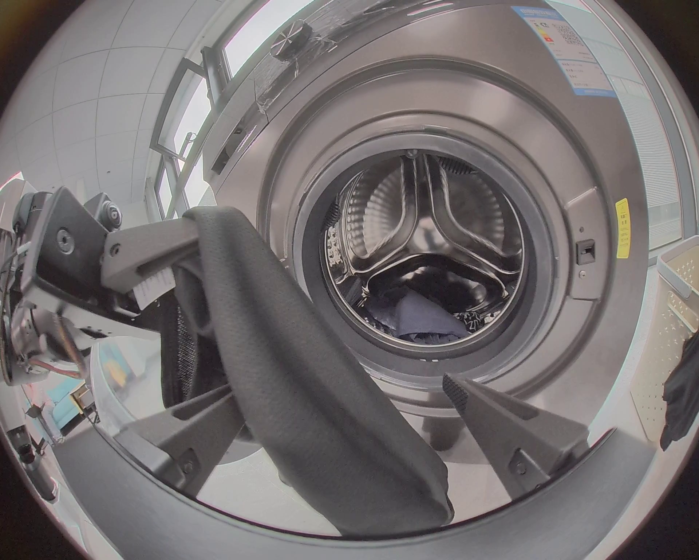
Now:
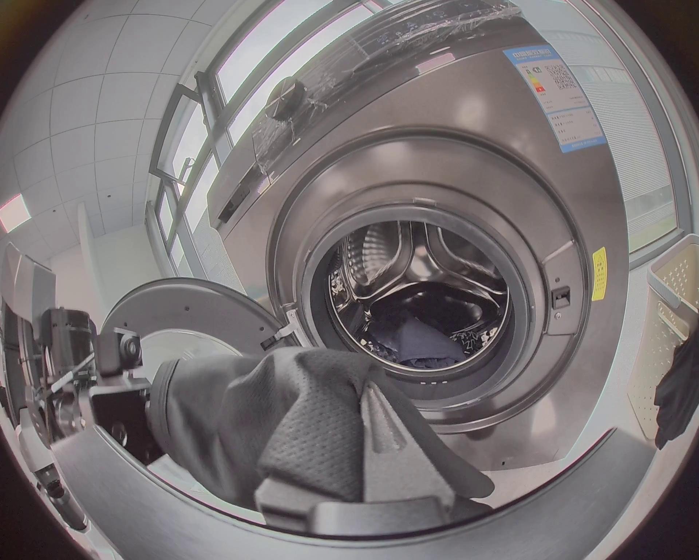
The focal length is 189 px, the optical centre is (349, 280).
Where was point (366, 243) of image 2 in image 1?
[368, 209]
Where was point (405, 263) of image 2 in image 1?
[408, 234]
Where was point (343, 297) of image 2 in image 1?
[340, 270]
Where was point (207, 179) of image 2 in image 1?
hidden
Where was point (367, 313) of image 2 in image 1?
[364, 288]
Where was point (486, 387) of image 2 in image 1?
[497, 362]
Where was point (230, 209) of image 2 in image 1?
[225, 159]
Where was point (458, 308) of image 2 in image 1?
[460, 289]
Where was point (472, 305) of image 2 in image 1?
[476, 285]
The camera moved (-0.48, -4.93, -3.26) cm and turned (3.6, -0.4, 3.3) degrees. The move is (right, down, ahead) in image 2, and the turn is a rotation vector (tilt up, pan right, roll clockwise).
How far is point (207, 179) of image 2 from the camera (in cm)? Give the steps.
Same point in image 1: hidden, so can't triangulate
Depth by eye: about 147.3 cm
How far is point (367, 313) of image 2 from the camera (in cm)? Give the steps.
Same point in image 1: (364, 288)
Lens distortion: small
Without the rotation = (364, 288) rotated by (-3.6, 0.4, -3.3) degrees = (366, 299)
Shift in y = 299 - 313 = -14 px
Pixels from centre = 299 - 280 = 19 px
Depth = (focal length * move down - pixels from centre * move ahead) / shift = (189 * (-4.93) - 19 * (-3.26)) / (-14) = (-931.77 - (-61.94)) / (-14) = -869.83 / (-14) = 62.1 cm
